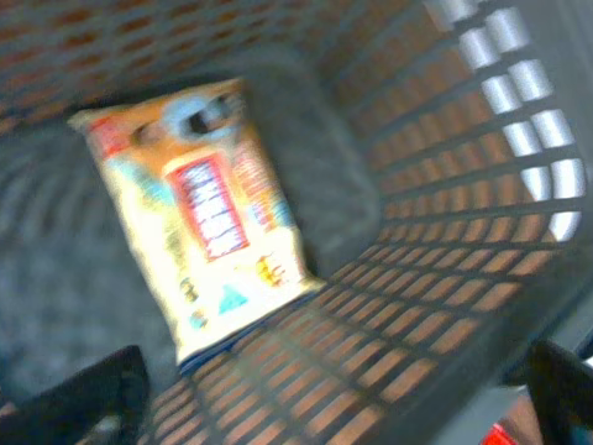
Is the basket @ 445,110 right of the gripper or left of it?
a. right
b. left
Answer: a
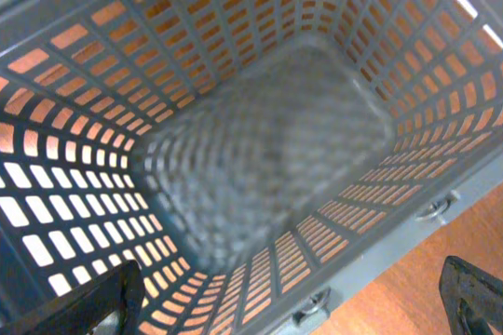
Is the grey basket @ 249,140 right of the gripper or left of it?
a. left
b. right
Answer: a
